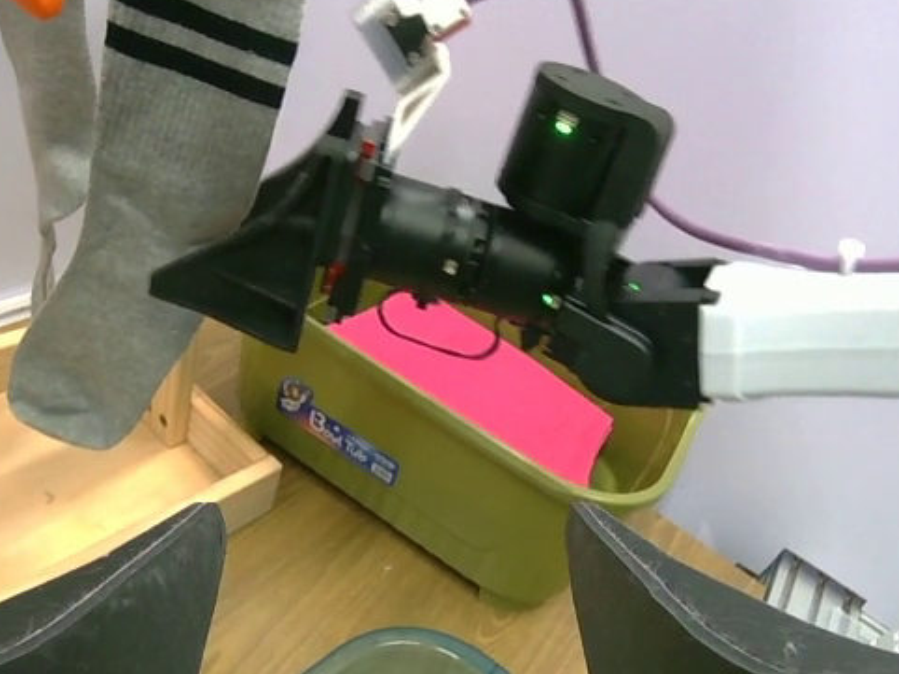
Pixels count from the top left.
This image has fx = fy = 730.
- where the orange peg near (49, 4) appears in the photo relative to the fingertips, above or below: above
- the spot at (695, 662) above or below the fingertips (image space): below
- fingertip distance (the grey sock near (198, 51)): 0.265 m
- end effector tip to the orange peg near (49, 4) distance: 0.177 m
